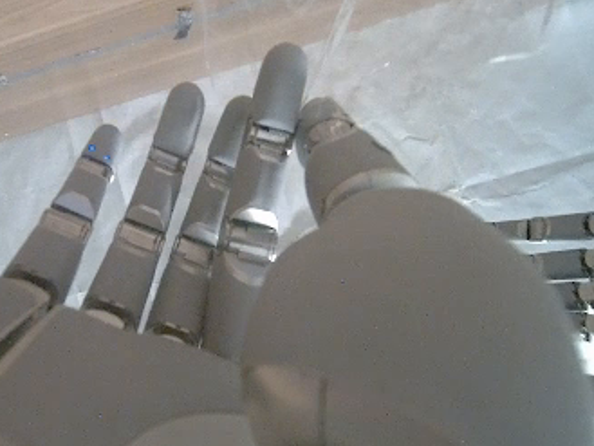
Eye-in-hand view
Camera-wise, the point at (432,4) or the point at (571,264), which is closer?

When the point at (432,4) and the point at (571,264) are compared by distance to the camera, the closer is the point at (571,264).

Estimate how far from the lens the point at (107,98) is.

The camera sees the point at (107,98) at a depth of 50.5 cm.

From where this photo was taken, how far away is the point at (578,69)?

The point at (578,69) appears at a camera distance of 72.1 cm.

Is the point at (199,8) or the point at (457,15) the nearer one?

Checking the point at (199,8) against the point at (457,15), the one with less depth is the point at (199,8).

